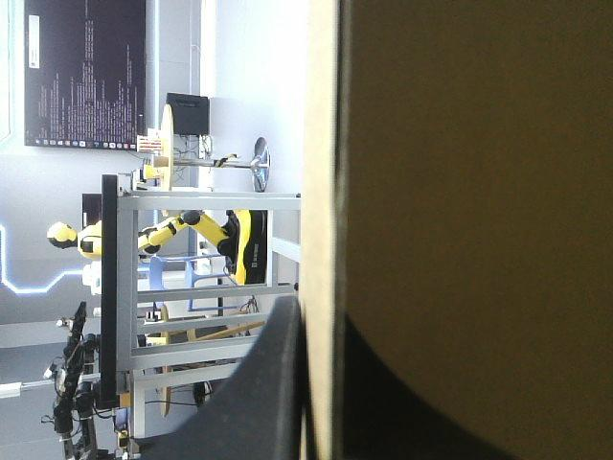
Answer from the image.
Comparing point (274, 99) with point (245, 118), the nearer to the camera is point (274, 99).
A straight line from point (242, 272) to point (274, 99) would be 1.1 metres long.
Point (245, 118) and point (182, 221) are 1.1 metres apart.
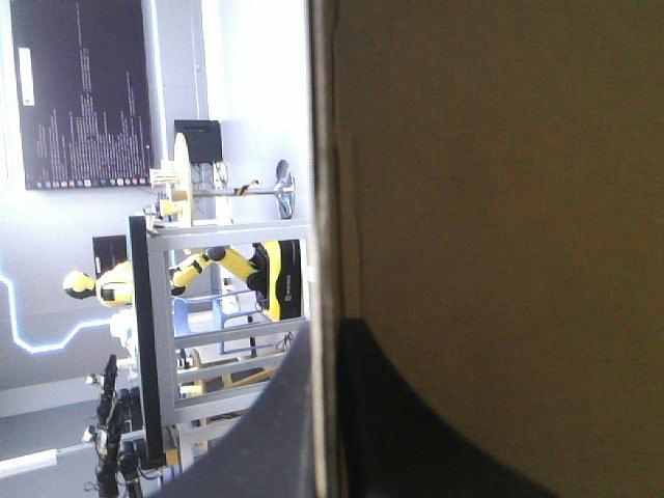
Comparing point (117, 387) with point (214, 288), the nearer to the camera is point (117, 387).
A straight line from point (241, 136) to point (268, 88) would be 0.9 metres long.
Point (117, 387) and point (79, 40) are 3.9 metres apart.
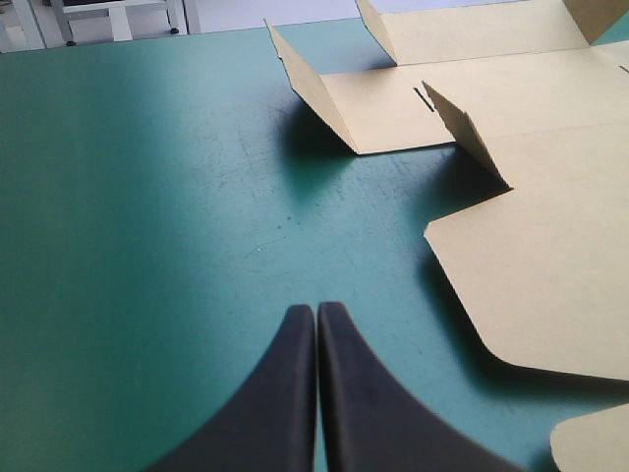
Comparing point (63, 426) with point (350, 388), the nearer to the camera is point (350, 388).
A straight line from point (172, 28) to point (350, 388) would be 2.8 metres long.
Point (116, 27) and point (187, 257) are 2.2 metres apart.
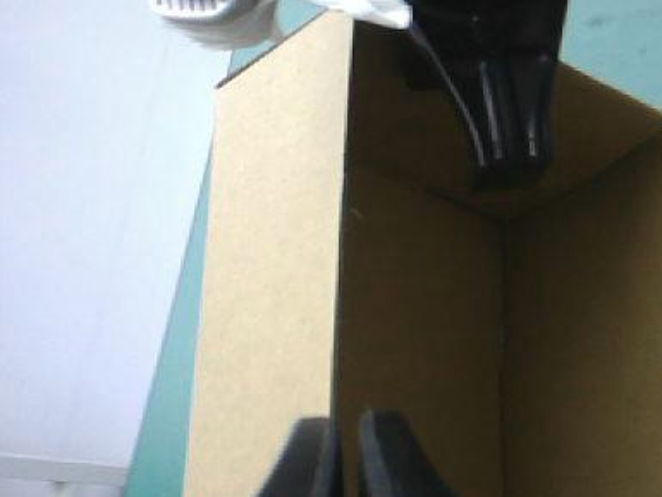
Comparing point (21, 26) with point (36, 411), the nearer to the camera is point (36, 411).
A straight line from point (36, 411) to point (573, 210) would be 2.2 metres long.
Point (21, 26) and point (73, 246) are 1.2 metres apart.
